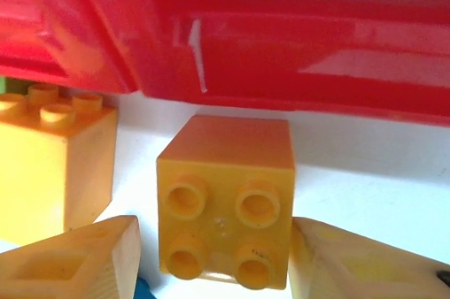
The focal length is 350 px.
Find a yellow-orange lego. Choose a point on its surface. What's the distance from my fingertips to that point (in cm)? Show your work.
Where the fingertips would meet: pixel (213, 233), depth ≈ 9.4 cm
Yellow-orange lego: pixel (226, 168), depth ≈ 7.9 cm
Ahead = object depth - fingertip depth = 7.9 - 9.4 = -1.5 cm
Right of the fingertips ≈ 0.3 cm
Down from the fingertips ≈ -2.0 cm
Distance = √(ahead² + right² + down²) = √((-1.5)² + 0.3² + (-2.0)²) = 2.5 cm
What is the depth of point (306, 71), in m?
0.065
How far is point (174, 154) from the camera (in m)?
0.084
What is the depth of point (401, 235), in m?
0.113
